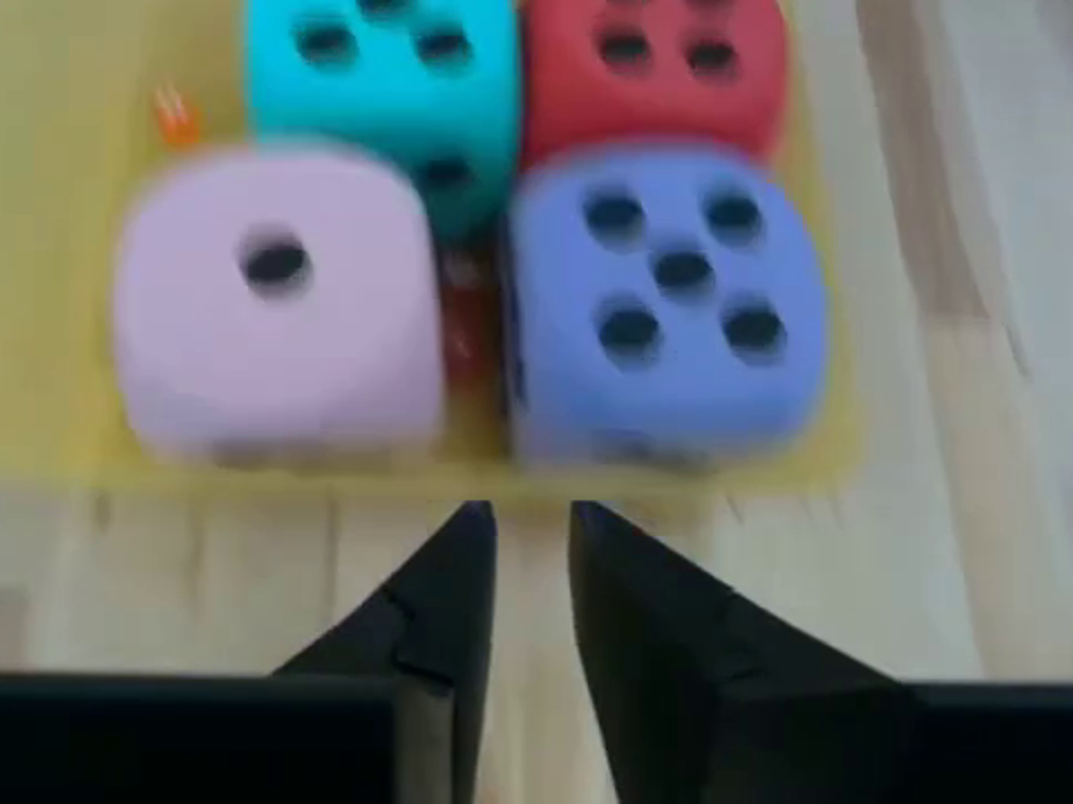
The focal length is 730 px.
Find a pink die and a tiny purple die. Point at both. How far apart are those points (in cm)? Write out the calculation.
Pink die: pixel (276, 286), depth ≈ 17.8 cm
Tiny purple die: pixel (669, 286), depth ≈ 18.6 cm
Difference in the image plane ≈ 9.8 cm
Depth difference = 18.6 - 17.8 = 0.8 cm
Total distance = √(difference in the image plane² + depth difference²) = √(9.8² + 0.8²) = 9.8 cm
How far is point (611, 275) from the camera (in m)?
0.185
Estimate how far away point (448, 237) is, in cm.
25.3
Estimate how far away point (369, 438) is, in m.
0.182
